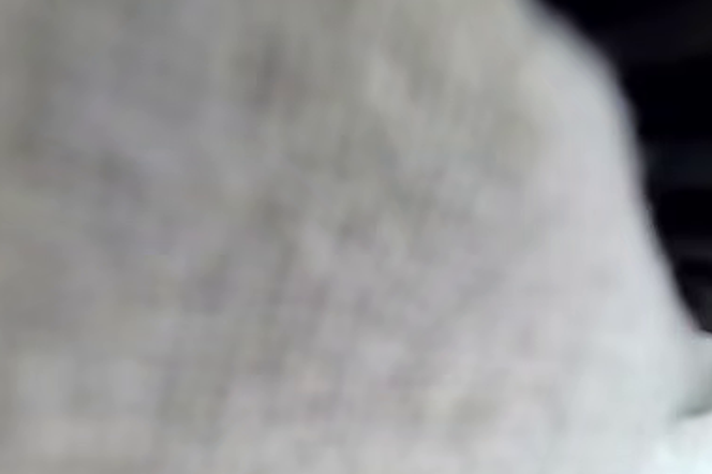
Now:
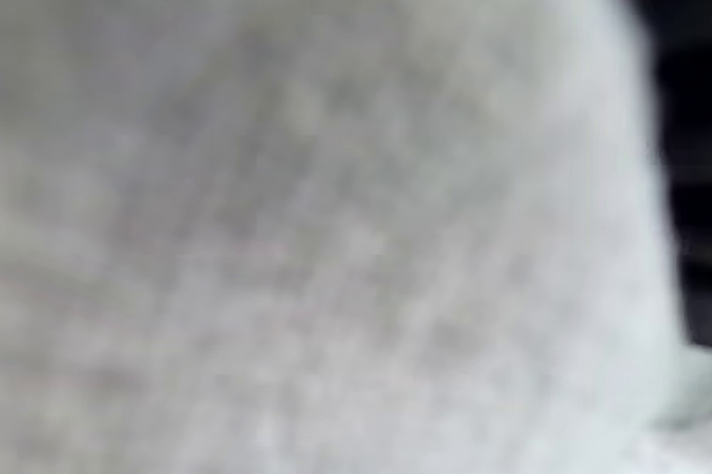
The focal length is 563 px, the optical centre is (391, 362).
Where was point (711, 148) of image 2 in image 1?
on the gripper
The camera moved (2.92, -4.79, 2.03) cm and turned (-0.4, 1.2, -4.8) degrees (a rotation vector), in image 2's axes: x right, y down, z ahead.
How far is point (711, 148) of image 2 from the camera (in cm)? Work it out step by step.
In image 1: it moves with the camera, so can't triangulate
Estimated depth ≈ 6.4 cm
